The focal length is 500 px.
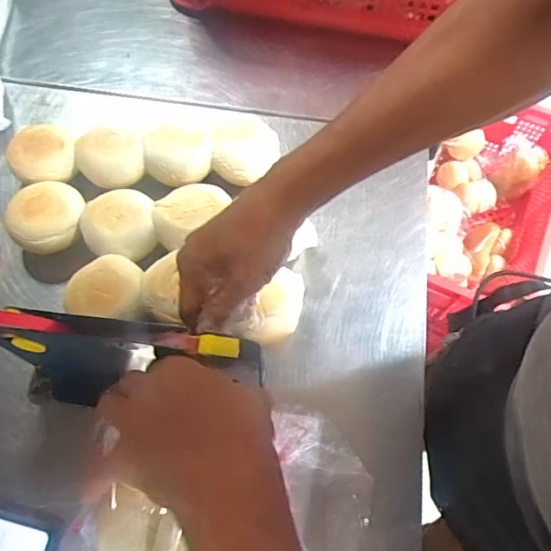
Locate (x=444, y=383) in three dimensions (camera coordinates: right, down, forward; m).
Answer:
(0.161, 0.103, 0.475)

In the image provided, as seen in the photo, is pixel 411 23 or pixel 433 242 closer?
pixel 411 23

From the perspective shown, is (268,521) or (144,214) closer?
(268,521)

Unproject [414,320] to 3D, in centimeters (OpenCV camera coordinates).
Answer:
(14.1, 4.5, 50.8)

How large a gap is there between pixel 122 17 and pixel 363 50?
12.81 inches

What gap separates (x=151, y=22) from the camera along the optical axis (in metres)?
0.664

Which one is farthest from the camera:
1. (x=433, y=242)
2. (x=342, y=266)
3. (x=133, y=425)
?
(x=433, y=242)

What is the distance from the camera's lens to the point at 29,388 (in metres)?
0.462

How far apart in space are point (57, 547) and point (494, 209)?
1.081m

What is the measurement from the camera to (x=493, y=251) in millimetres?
1063

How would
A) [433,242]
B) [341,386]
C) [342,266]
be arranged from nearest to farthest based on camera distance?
[341,386], [342,266], [433,242]

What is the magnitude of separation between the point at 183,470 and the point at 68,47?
0.601m

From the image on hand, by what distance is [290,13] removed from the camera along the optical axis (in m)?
0.660

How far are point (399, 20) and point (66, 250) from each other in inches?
19.47

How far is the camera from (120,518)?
329mm

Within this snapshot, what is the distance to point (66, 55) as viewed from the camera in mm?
633

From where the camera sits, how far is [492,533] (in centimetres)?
42.3

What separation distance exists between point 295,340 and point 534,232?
78.4 cm

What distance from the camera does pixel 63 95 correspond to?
0.606 meters

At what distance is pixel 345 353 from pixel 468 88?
27.3cm

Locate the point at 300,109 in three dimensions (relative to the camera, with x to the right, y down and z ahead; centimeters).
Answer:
(3.1, -20.6, 62.1)

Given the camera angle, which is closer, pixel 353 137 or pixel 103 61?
pixel 353 137

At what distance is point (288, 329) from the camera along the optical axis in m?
0.459
